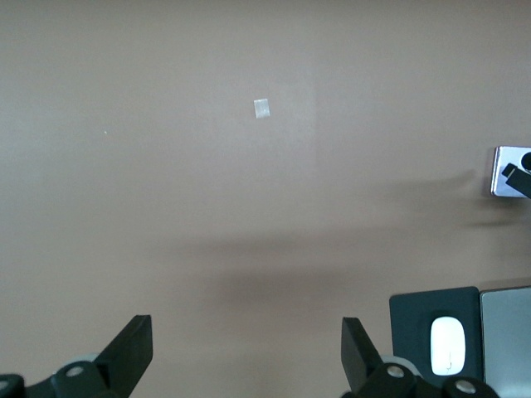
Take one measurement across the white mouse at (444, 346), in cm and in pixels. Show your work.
Actual size ≈ 5.9 cm
Edge pixels: (431, 346), (465, 346)
Size in pixels = 465 - 431 = 34 px
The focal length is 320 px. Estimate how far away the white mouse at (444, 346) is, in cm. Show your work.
Distance = focal length · actual size / size in pixels = 320 · 5.9 / 34 = 55.5 cm
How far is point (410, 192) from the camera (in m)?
0.562
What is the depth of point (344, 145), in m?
0.555
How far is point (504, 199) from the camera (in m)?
0.559
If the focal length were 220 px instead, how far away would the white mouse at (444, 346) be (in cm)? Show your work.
Distance = focal length · actual size / size in pixels = 220 · 5.9 / 34 = 38.2 cm
